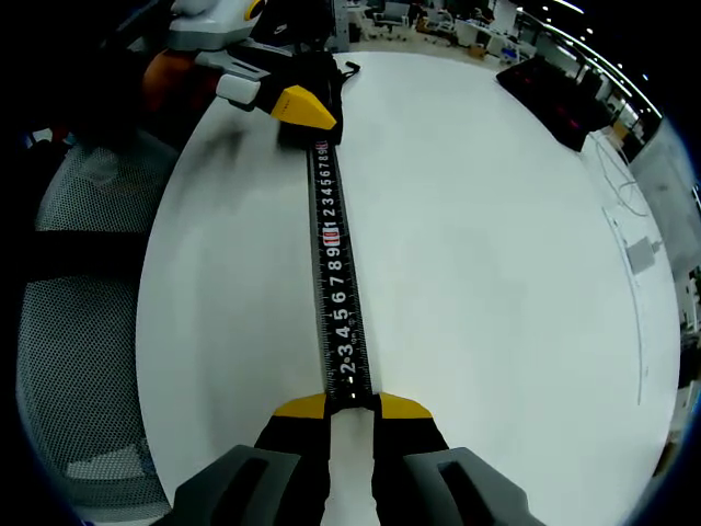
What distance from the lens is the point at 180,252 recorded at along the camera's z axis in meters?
0.159

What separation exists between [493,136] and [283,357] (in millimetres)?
304

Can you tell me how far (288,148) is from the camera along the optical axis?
7.54 inches

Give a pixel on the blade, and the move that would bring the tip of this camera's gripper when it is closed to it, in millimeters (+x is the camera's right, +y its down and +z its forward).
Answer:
[331, 264], offset (-17, -70, 8)

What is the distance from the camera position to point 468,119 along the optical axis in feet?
0.669

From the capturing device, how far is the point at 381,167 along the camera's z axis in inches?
6.93

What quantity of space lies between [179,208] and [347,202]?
0.171 metres

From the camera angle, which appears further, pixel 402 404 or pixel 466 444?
pixel 466 444

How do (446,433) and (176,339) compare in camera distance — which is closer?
(446,433)

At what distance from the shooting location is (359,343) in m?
0.118

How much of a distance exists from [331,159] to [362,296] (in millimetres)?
112

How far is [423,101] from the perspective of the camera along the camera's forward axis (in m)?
0.214

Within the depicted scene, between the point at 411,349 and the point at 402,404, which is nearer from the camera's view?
the point at 402,404

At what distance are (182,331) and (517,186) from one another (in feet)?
1.041

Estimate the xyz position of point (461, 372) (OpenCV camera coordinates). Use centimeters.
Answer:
(6.7, 5.7, 12.5)

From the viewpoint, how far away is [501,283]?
0.142m

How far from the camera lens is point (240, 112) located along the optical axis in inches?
9.00

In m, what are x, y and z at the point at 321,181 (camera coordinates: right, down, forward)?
(-0.023, -0.072, 0.158)
